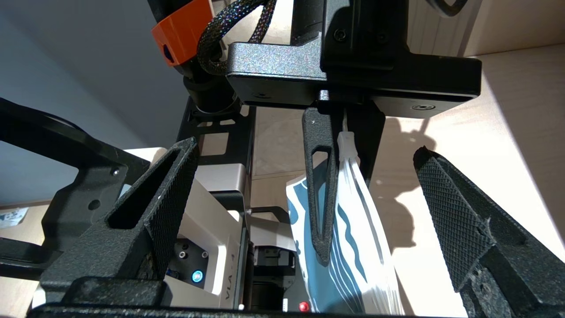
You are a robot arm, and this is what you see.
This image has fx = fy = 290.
Answer this for the image: the point at (x=331, y=15) closer to the camera than the point at (x=168, y=160)? Format: JSON

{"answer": false}

Looking at this photo, is the point at (x=260, y=218) farther from the camera than the point at (x=142, y=259)? Format: JSON

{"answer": true}

Find the real distance, not the image one, between the point at (x=331, y=15) and the point at (x=181, y=266). (Unit: inches) Format: JSON

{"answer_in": 16.8}

Is the point at (x=181, y=266) or is the point at (x=280, y=152) the farther one from the camera? Format: JSON

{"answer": "point at (x=280, y=152)"}

Say whether the point at (x=529, y=212) is located less than 20 inches from the camera that shot this. Format: JSON

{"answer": true}

Let me check the distance from the point at (x=529, y=212) to the point at (x=260, y=218). (Unit: inches) Format: JSON

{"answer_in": 28.2}

